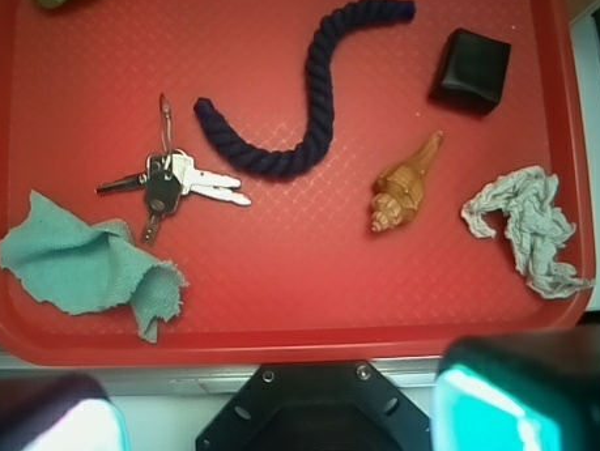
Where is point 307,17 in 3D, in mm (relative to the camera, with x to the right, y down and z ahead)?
(6, -144, 301)

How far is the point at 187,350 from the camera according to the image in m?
0.261

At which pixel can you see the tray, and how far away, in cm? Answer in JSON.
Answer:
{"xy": [279, 284], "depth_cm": 27.9}

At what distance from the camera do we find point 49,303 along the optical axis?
269 millimetres

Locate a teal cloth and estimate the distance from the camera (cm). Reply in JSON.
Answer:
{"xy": [88, 267], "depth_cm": 26.1}

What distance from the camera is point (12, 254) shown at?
261 mm

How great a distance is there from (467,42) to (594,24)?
0.118 meters

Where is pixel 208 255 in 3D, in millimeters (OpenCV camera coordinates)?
(-59, 19, 278)

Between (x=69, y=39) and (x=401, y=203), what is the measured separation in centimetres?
25.3

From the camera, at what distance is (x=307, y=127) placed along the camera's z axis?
286 mm

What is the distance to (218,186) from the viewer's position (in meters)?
0.280

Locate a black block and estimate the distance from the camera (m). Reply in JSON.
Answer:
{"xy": [472, 68], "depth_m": 0.282}

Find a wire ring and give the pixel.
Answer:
(174, 182)

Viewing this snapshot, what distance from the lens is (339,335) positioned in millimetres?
274

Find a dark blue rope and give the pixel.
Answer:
[320,102]

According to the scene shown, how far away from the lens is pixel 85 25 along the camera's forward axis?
0.293 m

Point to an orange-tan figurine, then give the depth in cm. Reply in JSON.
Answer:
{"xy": [404, 184], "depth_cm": 27.6}

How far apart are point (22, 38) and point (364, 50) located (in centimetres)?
24.0

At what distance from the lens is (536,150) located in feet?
0.980

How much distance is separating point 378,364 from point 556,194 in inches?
6.57
